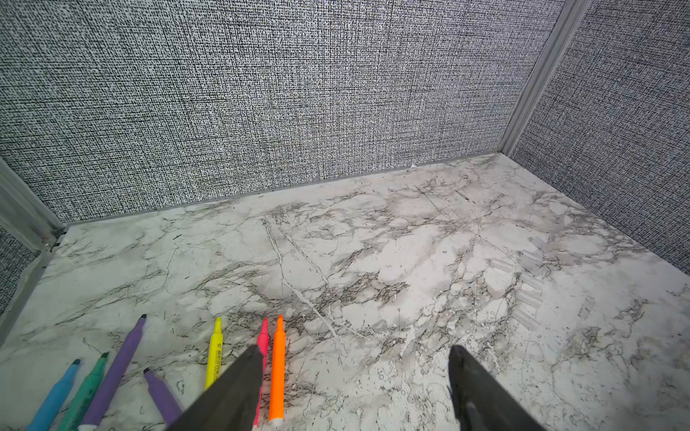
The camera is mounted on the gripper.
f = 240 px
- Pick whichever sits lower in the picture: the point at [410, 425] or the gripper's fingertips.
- The point at [410, 425]
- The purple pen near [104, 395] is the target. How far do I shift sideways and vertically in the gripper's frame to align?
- Left 278 millimeters, down 197 millimeters
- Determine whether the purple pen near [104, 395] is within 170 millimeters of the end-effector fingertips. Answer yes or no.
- No
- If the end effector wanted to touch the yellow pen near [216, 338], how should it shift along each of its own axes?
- Left 179 millimeters, down 186 millimeters, forward 154 millimeters
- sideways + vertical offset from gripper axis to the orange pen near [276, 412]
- Left 85 millimeters, down 214 millimeters
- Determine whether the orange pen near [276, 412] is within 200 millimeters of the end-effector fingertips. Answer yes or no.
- No
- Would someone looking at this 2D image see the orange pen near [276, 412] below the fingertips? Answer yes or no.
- Yes
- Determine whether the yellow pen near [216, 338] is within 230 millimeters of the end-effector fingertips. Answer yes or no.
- No
